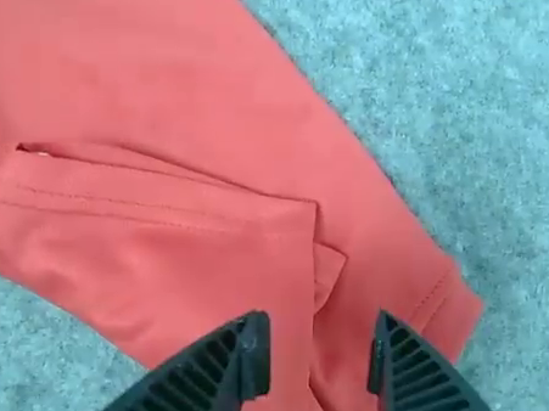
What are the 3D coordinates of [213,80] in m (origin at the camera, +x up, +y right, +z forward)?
(0.048, -0.023, 0.216)

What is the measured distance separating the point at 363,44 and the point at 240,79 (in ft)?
0.192

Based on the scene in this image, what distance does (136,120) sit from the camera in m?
0.210

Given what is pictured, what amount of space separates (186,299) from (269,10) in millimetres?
122

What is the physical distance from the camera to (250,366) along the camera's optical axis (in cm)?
11.8

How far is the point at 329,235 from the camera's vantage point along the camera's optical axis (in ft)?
0.701

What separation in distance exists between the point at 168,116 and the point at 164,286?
66 mm

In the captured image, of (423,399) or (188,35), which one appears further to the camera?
(188,35)

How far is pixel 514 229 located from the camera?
24.9 cm

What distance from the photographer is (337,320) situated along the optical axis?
7.96 inches

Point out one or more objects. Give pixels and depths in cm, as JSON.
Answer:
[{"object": "red shirt", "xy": [123, 105], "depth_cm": 20.9}]

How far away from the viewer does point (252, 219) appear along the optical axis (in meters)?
0.205

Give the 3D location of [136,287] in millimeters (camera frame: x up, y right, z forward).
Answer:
(-28, -47, 188)

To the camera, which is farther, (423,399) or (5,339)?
(5,339)

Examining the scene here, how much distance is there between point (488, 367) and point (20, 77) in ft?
0.739

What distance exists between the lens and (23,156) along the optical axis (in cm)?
19.5

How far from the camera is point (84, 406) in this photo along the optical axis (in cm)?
20.3

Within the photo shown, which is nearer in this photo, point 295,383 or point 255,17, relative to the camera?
point 295,383
